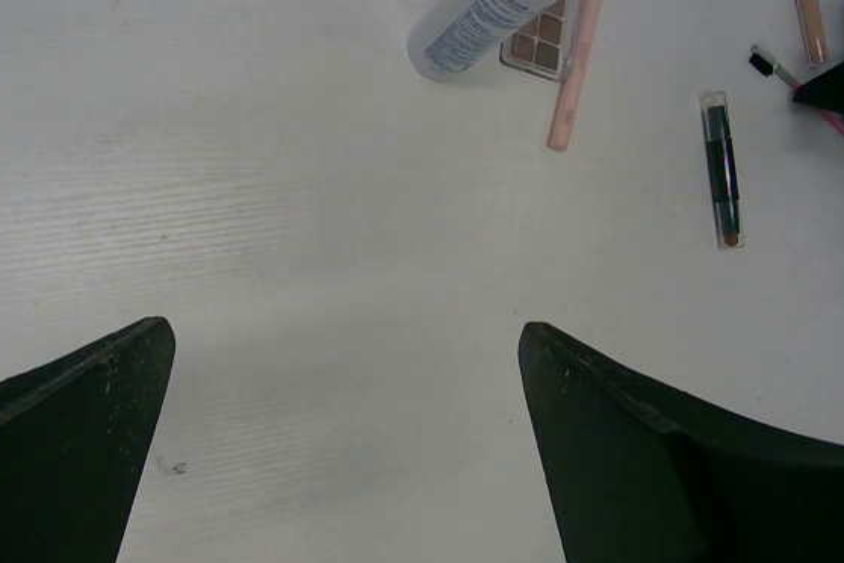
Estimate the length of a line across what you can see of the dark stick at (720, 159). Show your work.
True size: about 12.3 cm
Edge pixels: (712, 92), (732, 247)
Size in pixels = sqrt((732 - 712)^2 + (247 - 92)^2) = 156 px
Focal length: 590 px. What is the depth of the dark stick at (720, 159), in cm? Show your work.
Distance from the camera = focal length * true size / size in pixels = 590 * 12.3 / 156 = 46.5 cm
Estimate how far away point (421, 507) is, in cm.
37.4
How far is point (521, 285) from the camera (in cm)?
40.3
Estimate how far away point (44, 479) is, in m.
0.092
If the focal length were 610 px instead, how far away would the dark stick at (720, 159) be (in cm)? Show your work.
Distance from the camera = focal length * true size / size in pixels = 610 * 12.3 / 156 = 48.1 cm
